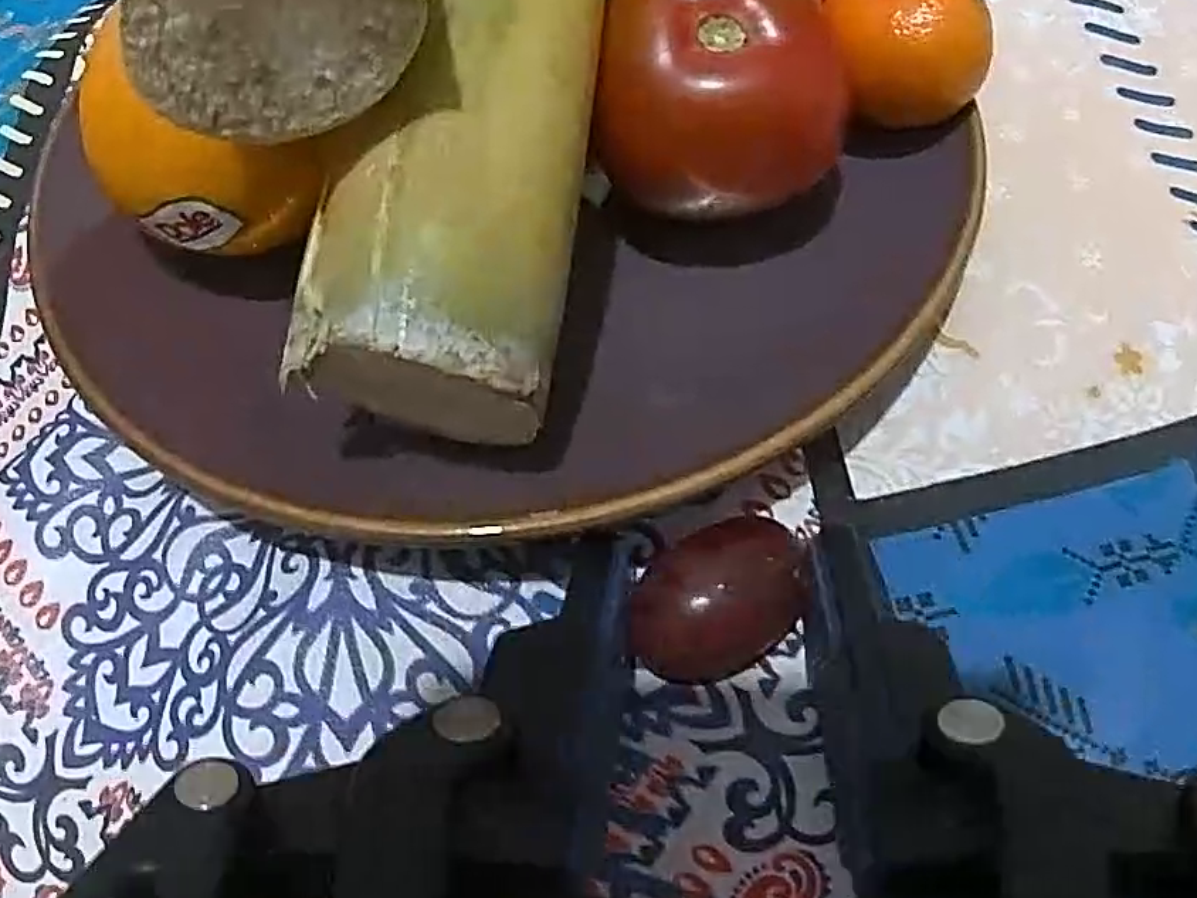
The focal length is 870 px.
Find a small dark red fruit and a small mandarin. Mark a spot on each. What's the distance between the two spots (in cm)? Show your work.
Small dark red fruit: pixel (719, 595), depth ≈ 11.7 cm
Small mandarin: pixel (908, 39), depth ≈ 15.3 cm
Offset across the image ≈ 9.7 cm
Depth offset = 15.3 − 11.7 = 3.6 cm
Total distance = √(offset across the image² + depth offset²) = √(9.7² + 3.6²) = 10.3 cm
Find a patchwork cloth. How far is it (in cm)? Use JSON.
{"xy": [1149, 102], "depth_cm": 19.0}
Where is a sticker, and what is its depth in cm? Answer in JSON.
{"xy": [196, 227], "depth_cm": 12.1}
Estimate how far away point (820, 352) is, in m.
0.135
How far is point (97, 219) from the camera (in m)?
0.134
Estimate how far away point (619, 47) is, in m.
0.132
